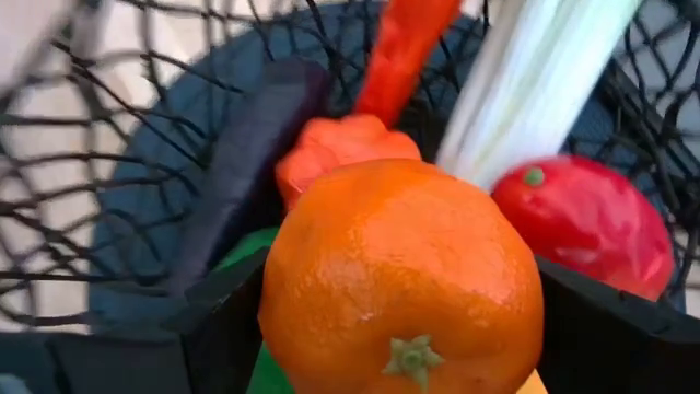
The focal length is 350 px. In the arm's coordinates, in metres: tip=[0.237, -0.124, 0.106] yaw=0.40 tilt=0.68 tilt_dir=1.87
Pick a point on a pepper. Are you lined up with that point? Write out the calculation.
Pepper: at (586, 222)
Where the gripper would land, going straight down: (385, 258)
Error right in the image ≈ 0.075 m
Error up in the image ≈ 0.015 m
Image right, in the arm's axes = (cos(yaw), sin(yaw)) = (cos(0.40), sin(0.40)) = (0.921, 0.389)
Image up, in the arm's axes = (-sin(yaw), cos(yaw)) = (-0.389, 0.921)
Move = error right · image right + error up · image up = 0.075 · (0.921, 0.389) + 0.015 · (-0.389, 0.921) = (0.063, 0.043) m
Target = tip + move = (0.237, -0.124) + (0.063, 0.043) = (0.300, -0.081) m
Distance to move = √(0.063² + 0.043²) = 0.076 m
Lined up (within 0.02 m)? 0.076 ≥ 0.02, so no
